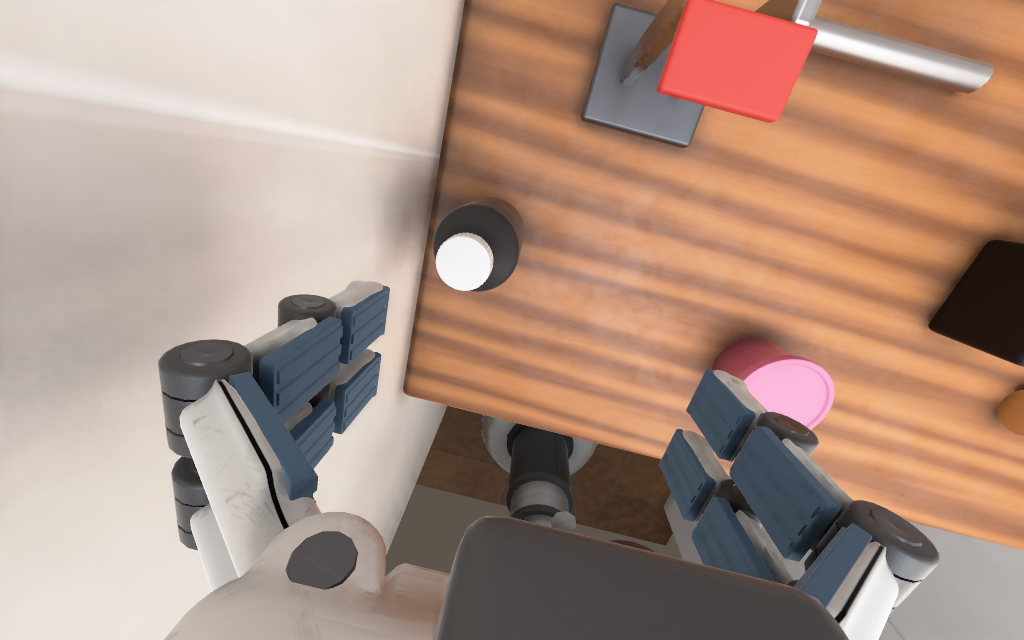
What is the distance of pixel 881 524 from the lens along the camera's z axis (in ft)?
0.26

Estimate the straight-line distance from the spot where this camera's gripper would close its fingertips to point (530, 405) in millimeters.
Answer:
337

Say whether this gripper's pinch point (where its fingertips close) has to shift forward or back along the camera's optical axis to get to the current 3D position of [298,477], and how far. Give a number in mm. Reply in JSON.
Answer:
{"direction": "back", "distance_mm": 90}

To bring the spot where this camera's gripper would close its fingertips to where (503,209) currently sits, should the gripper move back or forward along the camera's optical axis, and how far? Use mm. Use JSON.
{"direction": "forward", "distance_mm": 168}

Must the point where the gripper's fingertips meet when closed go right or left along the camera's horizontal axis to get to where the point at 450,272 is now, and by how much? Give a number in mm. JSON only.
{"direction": "left", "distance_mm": 50}

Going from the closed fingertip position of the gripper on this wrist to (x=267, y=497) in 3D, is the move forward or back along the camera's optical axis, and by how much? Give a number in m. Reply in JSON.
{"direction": "back", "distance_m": 0.091}

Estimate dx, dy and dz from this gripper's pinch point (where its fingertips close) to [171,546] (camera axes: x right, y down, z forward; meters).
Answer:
(-0.144, 0.066, 0.002)

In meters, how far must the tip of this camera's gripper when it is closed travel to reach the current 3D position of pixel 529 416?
0.35

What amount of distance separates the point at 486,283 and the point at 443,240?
0.152 feet

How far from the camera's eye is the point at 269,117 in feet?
0.47

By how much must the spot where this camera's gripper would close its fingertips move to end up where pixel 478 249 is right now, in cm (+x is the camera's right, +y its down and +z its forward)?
(-3.0, -7.0, 9.9)

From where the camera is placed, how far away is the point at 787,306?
1.331 ft

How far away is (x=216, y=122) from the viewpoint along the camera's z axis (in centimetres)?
12.2

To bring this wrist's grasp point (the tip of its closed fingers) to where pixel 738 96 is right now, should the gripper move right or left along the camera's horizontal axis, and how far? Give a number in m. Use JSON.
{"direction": "right", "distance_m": 0.099}

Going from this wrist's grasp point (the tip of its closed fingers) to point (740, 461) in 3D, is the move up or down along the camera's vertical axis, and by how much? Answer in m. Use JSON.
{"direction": "down", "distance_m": 0.018}

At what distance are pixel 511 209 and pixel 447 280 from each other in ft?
0.43

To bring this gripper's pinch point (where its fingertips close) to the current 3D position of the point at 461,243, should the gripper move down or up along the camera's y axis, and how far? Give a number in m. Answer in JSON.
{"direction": "up", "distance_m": 0.074}

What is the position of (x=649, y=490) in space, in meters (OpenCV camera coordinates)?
(0.604, 0.749, 1.651)

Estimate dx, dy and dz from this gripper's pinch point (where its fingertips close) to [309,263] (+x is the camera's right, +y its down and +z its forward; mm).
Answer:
(-114, -53, 49)
